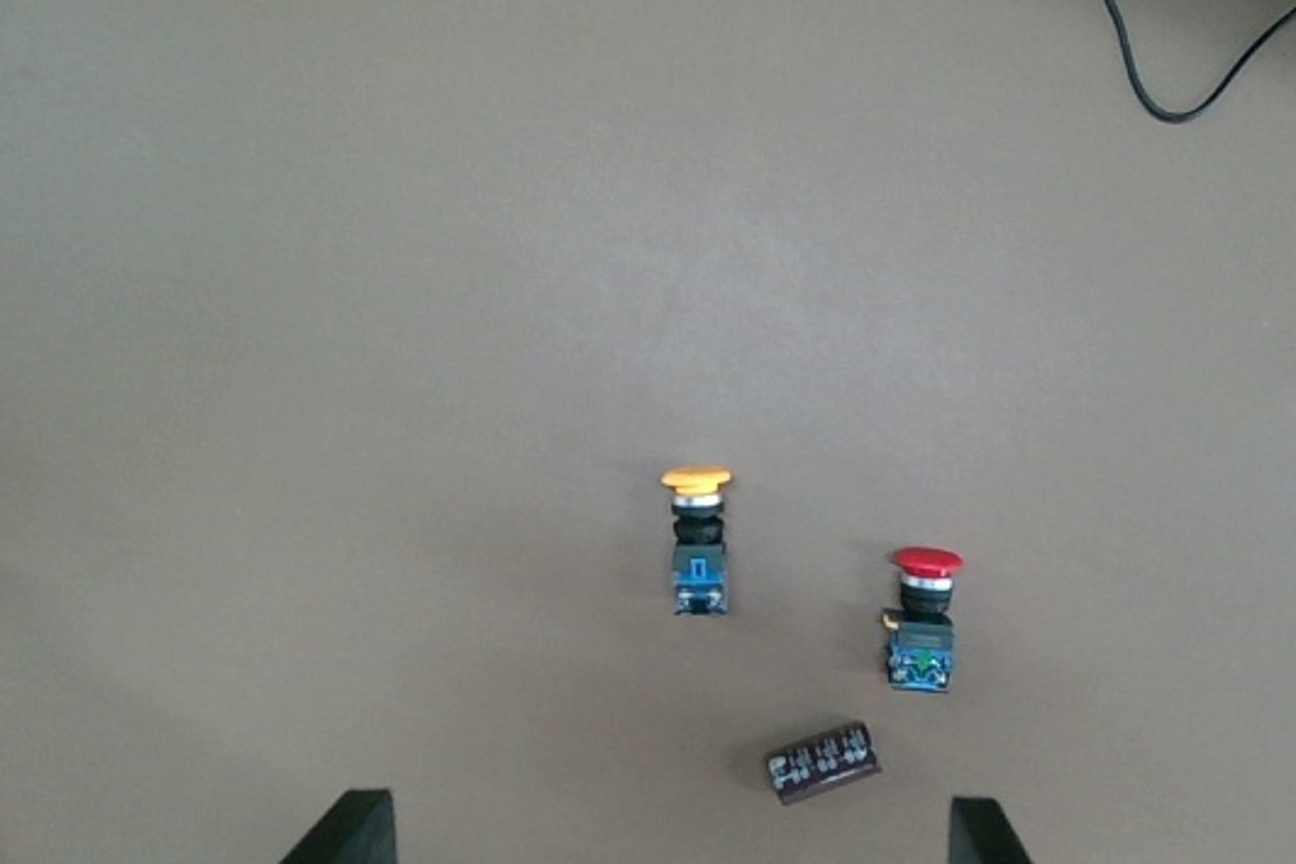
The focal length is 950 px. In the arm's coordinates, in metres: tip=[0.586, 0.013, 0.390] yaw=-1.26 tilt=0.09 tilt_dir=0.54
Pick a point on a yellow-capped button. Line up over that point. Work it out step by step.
Yellow-capped button: pixel (699, 540)
Where the gripper would land: (732, 559)
Error right in the image ≈ -0.018 m
Error up in the image ≈ 0.014 m
Image right, in the arm's axes = (cos(yaw), sin(yaw)) = (cos(-1.26), sin(-1.26)) = (0.306, -0.952)
Image up, in the arm's axes = (-sin(yaw), cos(yaw)) = (0.952, 0.306)
Move = error right × image right + error up × image up = -0.018 × (0.306, -0.952) + 0.014 × (0.952, 0.306) = (0.008, 0.021) m
Target = tip + move = (0.586, 0.013) + (0.008, 0.021) = (0.594, 0.034) m
Distance to move = √(0.008² + 0.021²) = 0.022 m
Lined up already (within 0.02 m)? 0.022 ≥ 0.02, so no
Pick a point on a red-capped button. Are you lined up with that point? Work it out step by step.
Red-capped button: pixel (921, 616)
Where the gripper would land: (732, 559)
Error right in the image ≈ 0.108 m
Error up in the image ≈ -0.031 m
Image right, in the arm's axes = (cos(yaw), sin(yaw)) = (cos(-1.26), sin(-1.26)) = (0.306, -0.952)
Image up, in the arm's axes = (-sin(yaw), cos(yaw)) = (0.952, 0.306)
Move = error right × image right + error up × image up = 0.108 × (0.306, -0.952) + (-0.031) × (0.952, 0.306) = (0.004, -0.112) m
Target = tip + move = (0.586, 0.013) + (0.004, -0.112) = (0.590, -0.099) m
Distance to move = √(0.004² + (-0.112)²) = 0.112 m
Lined up (within 0.02 m)? 0.112 ≥ 0.02, so no
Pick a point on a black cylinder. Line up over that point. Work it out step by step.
Black cylinder: pixel (826, 757)
Where the gripper would land: (732, 559)
Error right in the image ≈ 0.052 m
Error up in the image ≈ -0.111 m
Image right, in the arm's axes = (cos(yaw), sin(yaw)) = (cos(-1.26), sin(-1.26)) = (0.306, -0.952)
Image up, in the arm's axes = (-sin(yaw), cos(yaw)) = (0.952, 0.306)
Move = error right × image right + error up × image up = 0.052 × (0.306, -0.952) + (-0.111) × (0.952, 0.306) = (-0.090, -0.083) m
Target = tip + move = (0.586, 0.013) + (-0.090, -0.083) = (0.496, -0.070) m
Distance to move = √((-0.090)² + (-0.083)²) = 0.122 m
Lined up already (within 0.02 m)? 0.122 ≥ 0.02, so no
